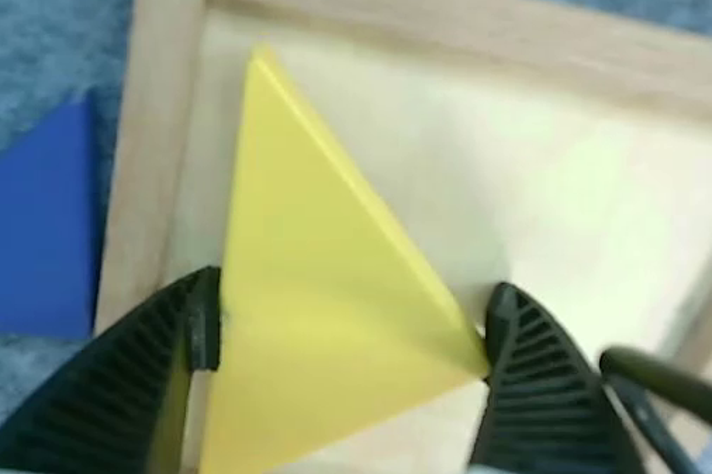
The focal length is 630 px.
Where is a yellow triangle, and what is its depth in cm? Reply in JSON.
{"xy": [344, 331], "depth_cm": 10.9}
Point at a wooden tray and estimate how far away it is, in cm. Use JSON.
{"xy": [532, 134], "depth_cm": 10.7}
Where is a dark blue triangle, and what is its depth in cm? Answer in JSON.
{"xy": [3, 260], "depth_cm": 11.2}
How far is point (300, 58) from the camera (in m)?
0.102
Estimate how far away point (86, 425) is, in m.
0.084
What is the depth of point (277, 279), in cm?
10.7
